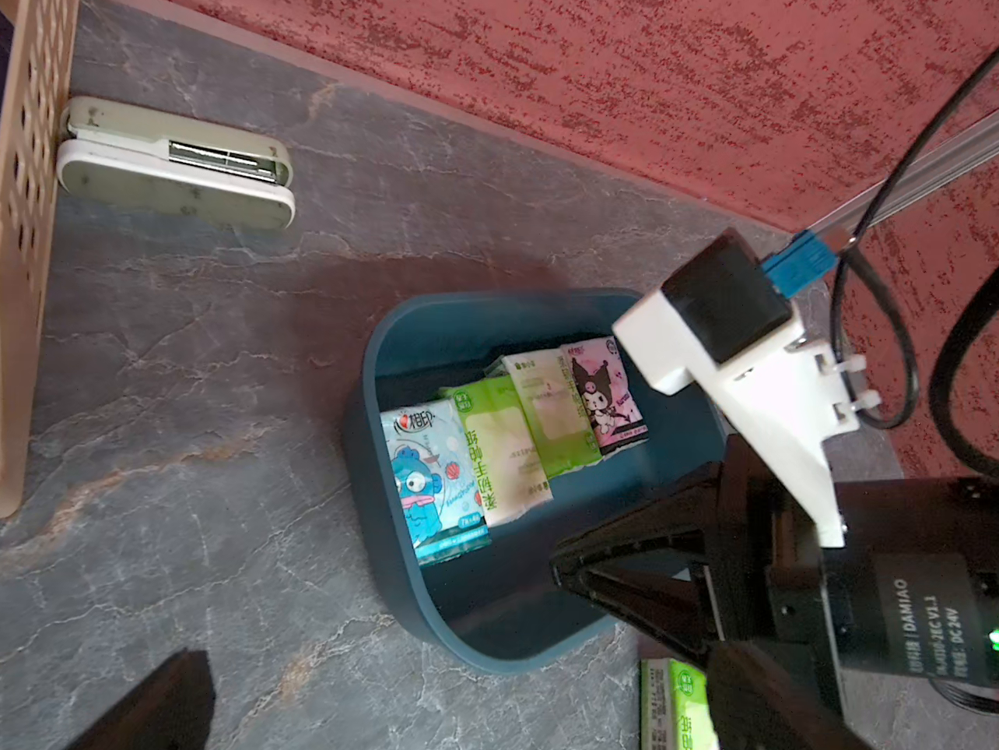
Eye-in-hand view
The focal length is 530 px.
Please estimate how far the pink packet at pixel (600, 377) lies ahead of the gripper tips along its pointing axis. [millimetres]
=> 251 millimeters
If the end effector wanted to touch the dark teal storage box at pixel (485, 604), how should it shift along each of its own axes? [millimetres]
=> Right 13 millimeters / down 142 millimeters / forward 138 millimeters
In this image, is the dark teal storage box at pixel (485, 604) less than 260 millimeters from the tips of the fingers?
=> Yes
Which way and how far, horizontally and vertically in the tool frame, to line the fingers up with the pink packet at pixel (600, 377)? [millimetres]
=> Right 93 millimeters / down 72 millimeters
